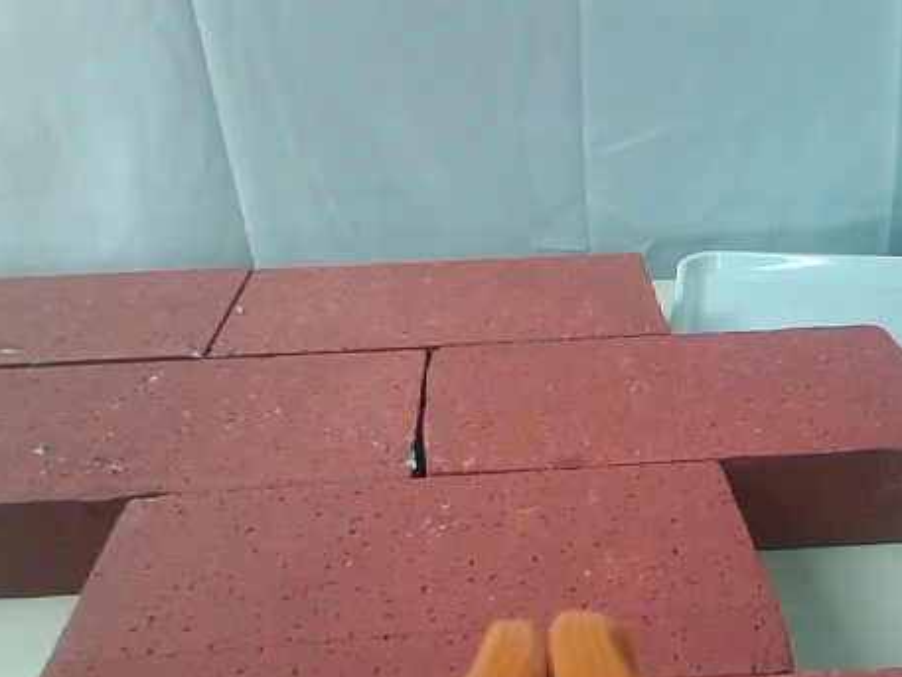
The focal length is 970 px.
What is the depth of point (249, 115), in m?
0.680
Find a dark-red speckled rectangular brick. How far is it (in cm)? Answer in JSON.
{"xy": [348, 591], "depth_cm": 33.7}
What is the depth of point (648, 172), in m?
0.701
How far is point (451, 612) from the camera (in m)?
0.326
